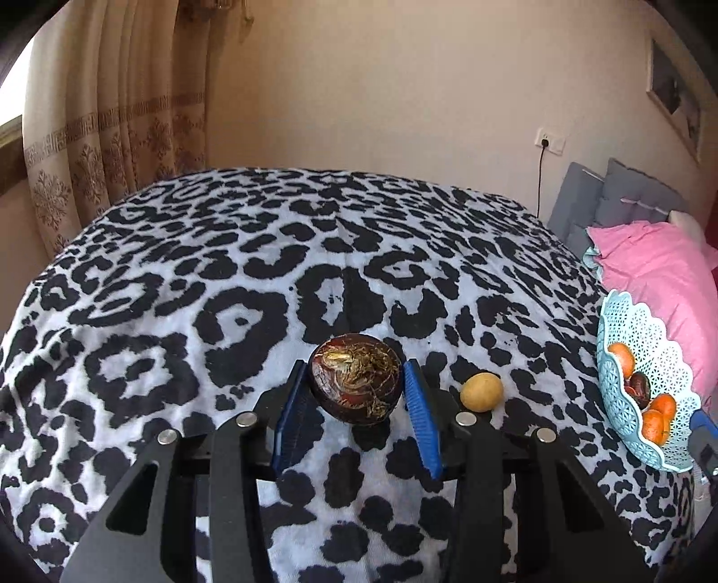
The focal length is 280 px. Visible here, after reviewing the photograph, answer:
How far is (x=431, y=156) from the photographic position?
1022 mm

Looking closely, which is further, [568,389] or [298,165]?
[298,165]

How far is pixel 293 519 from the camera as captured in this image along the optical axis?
10.0 cm

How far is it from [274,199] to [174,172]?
70.2 cm

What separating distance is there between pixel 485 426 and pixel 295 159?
118.0 cm

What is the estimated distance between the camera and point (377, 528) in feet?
0.333

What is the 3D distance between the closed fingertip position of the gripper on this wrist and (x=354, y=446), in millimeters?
48

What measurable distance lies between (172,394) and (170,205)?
273 mm

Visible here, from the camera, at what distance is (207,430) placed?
12.4cm

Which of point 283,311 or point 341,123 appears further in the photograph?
point 341,123

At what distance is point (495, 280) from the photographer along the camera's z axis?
25.8 centimetres

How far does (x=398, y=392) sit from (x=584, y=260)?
135.3 cm

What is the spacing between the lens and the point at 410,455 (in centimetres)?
13.5

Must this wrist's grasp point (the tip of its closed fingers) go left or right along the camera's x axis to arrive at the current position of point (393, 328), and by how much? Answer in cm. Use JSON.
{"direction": "right", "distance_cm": 2.8}

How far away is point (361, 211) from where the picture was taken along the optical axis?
12.84 inches

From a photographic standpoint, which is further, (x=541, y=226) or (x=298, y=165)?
(x=298, y=165)

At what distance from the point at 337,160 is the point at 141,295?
104.1 centimetres

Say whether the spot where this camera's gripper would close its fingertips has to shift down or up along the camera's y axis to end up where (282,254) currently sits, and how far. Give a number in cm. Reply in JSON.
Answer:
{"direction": "up", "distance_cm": 7.1}

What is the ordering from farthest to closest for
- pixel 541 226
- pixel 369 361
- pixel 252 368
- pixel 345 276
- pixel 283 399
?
pixel 541 226 → pixel 345 276 → pixel 252 368 → pixel 369 361 → pixel 283 399

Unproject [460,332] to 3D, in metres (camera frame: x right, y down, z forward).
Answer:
(0.082, 0.028, 0.206)

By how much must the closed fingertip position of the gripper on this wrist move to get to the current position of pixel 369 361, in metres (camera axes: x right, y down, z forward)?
(0.006, -0.008, -0.021)

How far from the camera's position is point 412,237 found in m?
0.293

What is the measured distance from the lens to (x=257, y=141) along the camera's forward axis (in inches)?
38.53

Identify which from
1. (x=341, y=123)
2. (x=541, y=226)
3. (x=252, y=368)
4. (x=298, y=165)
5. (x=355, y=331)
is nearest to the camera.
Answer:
(x=252, y=368)

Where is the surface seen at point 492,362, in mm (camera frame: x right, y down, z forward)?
(104, 50, 188)

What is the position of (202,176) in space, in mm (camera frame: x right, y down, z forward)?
(-236, -184, 349)

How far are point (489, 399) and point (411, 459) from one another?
60 millimetres
